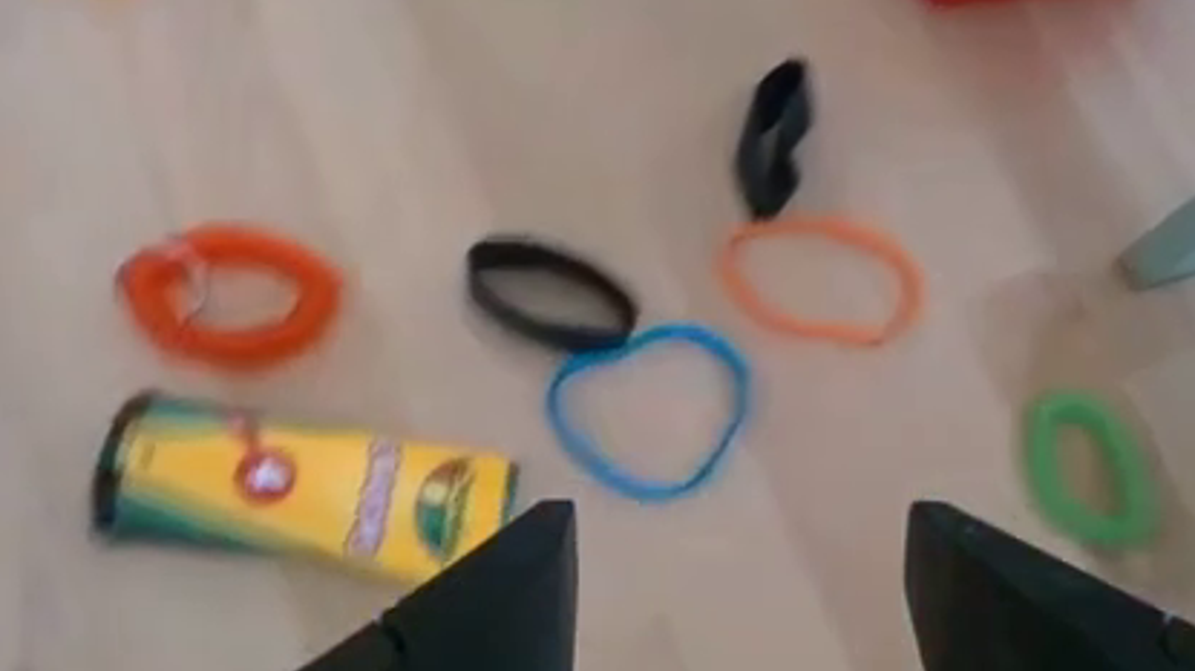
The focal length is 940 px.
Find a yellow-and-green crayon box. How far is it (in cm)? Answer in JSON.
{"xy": [220, 476], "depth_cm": 24.2}
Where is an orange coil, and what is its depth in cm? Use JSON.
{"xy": [162, 275], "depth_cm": 26.7}
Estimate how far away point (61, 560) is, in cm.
24.3
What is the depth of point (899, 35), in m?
0.36
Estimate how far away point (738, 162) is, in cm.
32.1
